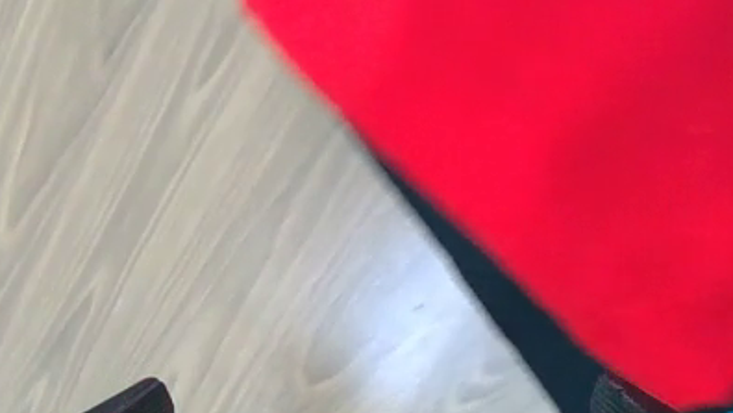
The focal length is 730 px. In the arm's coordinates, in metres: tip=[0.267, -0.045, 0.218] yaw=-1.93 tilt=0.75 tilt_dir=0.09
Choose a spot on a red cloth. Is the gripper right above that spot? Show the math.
Red cloth: pixel (683, 78)
Spot straight below the gripper: (540, 269)
Offset right in the picture: about 0.049 m
Offset up in the picture: about 0.073 m
Picture right, in the arm's axes = (cos(yaw), sin(yaw)) = (cos(-1.93), sin(-1.93)) = (-0.352, -0.936)
Picture up, in the arm's axes = (-sin(yaw), cos(yaw)) = (0.936, -0.352)
Move = offset right * picture right + offset up * picture up = 0.049 * (-0.352, -0.936) + 0.073 * (0.936, -0.352) = (0.051, -0.072) m
New position = tip + move = (0.267, -0.045) + (0.051, -0.072) = (0.318, -0.117) m
Length of the move = sqrt(0.051^2 + (-0.072)^2) = 0.088 m
Lined up (within 0.02 m)? 0.088 >= 0.02, so no
